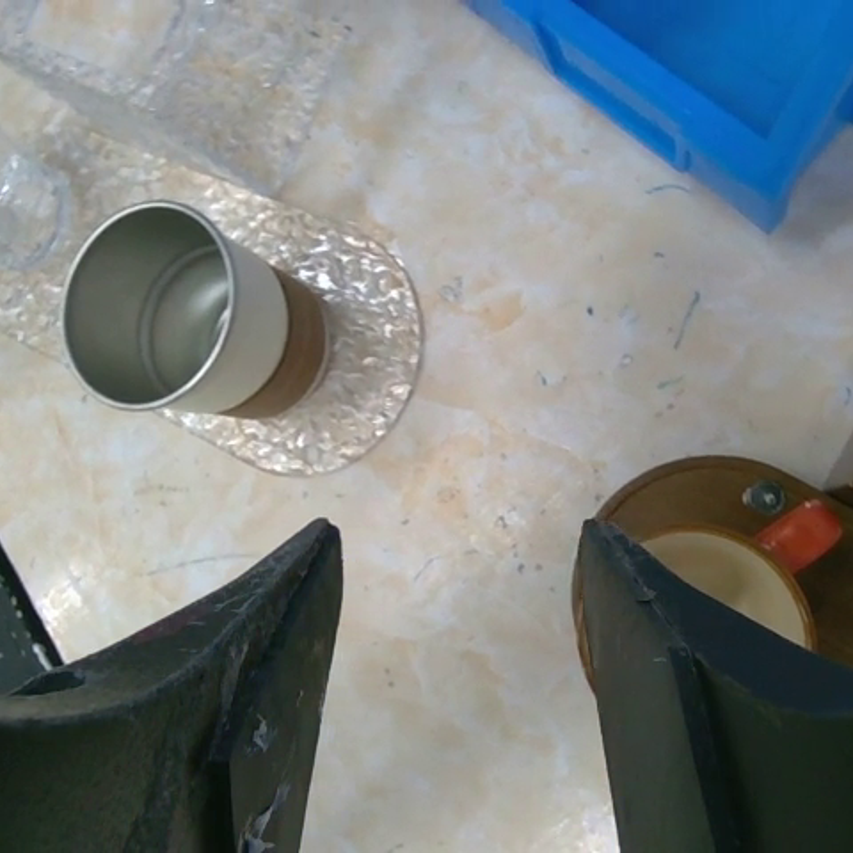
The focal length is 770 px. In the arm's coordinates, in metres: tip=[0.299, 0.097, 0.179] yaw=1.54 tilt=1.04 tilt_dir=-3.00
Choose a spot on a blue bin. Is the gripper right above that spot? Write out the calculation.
Blue bin: pixel (731, 80)
Spot straight below the gripper: (585, 541)
Error right in the image ≈ 0.063 m
Error up in the image ≈ 0.183 m
Image right, in the arm's axes = (cos(yaw), sin(yaw)) = (cos(1.54), sin(1.54)) = (0.031, 1.000)
Image up, in the arm's axes = (-sin(yaw), cos(yaw)) = (-1.000, 0.031)
Move = error right * image right + error up * image up = 0.063 * (0.031, 1.000) + 0.183 * (-1.000, 0.031) = (-0.181, 0.069) m
Target = tip + move = (0.299, 0.097) + (-0.181, 0.069) = (0.118, 0.166) m
Length of the move = sqrt((-0.181)^2 + 0.069^2) = 0.194 m
Lined up (within 0.02 m)? 0.194 >= 0.02, so no
